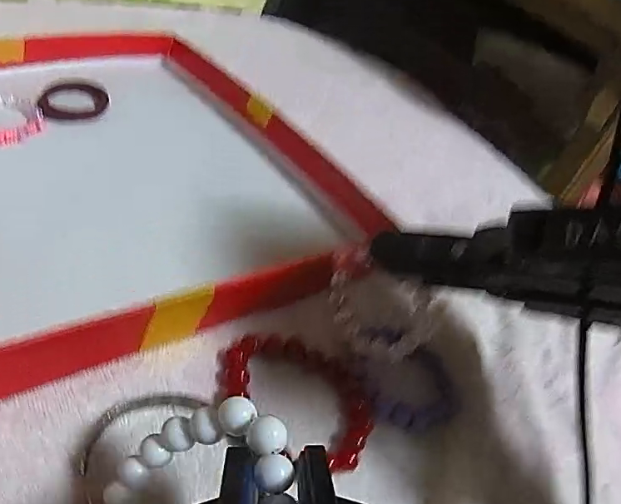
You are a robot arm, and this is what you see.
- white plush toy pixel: white plush toy not visible
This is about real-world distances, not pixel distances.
- Euclidean distance pixel 504,187 to pixel 389,176: 0.175 m
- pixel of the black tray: no black tray in this image
- the shallow red tray at 2,371 range from camera: 0.134 m
